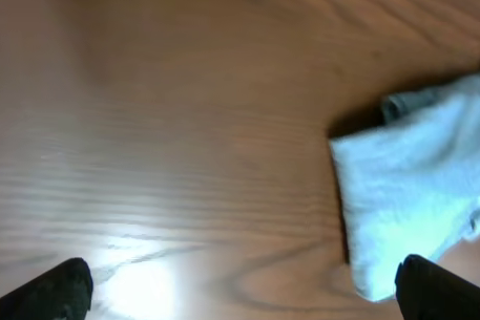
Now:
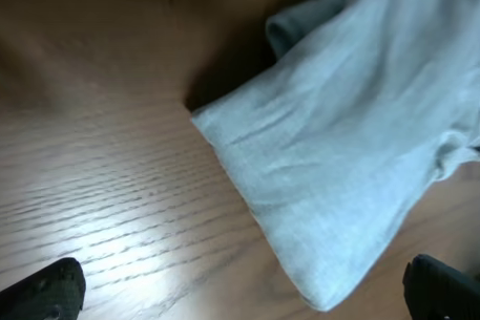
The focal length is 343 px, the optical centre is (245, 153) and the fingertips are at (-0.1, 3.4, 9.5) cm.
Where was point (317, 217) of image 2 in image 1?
[393, 224]
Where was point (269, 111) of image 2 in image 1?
[381, 149]
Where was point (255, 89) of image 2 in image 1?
[376, 134]
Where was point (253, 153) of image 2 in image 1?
[365, 172]
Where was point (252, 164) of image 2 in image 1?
[362, 178]
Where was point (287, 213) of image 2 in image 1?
[374, 216]
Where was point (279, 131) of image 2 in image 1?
[384, 163]
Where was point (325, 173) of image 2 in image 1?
[405, 196]
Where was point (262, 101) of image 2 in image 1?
[378, 141]
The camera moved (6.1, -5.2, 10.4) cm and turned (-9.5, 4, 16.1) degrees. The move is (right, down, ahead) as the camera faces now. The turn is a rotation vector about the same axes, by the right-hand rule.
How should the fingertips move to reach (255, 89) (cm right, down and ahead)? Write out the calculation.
Match in image 1: (376, 134)
Lens distortion: small
With the camera's turn undone = (376, 134) rotated by (9.5, -4, -16.1) degrees = (335, 45)
Disparity in x = 335 - 255 = 80 px
Pixels from centre = 335 - 245 = 90 px
Depth = (focal length × move right - pixels from centre × move ahead) / disparity = (343 × 6.1 - 90 × 10.4) / 80 = (2092.3 - 936) / 80 = 1156.3 / 80 = 14.5 cm
Right of the camera = (x - centre x) × depth / focal length = (255 - 245) × 14.5 / 343 = 0.4 cm
Down from the camera = (y - centre y) × depth / focal length = (89 - 153) × 14.5 / 343 = -2.7 cm
Offset = (right, down, depth) - fingertips = (0.4, -2.7, 14.5) - (-0.1, 3.4, 9.5) = (0.5, -6.1, 5.0) cm
Would the fingertips close on that exact spot? no
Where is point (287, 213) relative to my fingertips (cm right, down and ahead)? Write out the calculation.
Match in image 1: (374, 216)
Lens distortion: small
With the camera's turn undone = (374, 216) rotated by (9.5, -4, -16.1) degrees = (351, 125)
Disparity in y = 125 - 213 = -88 px
Pixels from centre = 125 - 153 = -28 px
Depth = (focal length × move down - pixels from centre × move ahead) / disparity = (343 × (-5.2) - (-28) × 10.4) / (-88) = (-1783.6 - (-291.2)) / (-88) = -1492.4 / (-88) = 17.0 cm
Right of the camera = (x - centre x) × depth / focal length = (287 - 245) × 17.0 / 343 = 2.1 cm
Down from the camera = (y - centre y) × depth / focal length = (213 - 153) × 17.0 / 343 = 3.0 cm
Offset = (right, down, depth) - fingertips = (2.1, 3.0, 17.0) - (-0.1, 3.4, 9.5) = (2.2, -0.4, 7.5) cm
Would the fingertips close on that exact spot? no
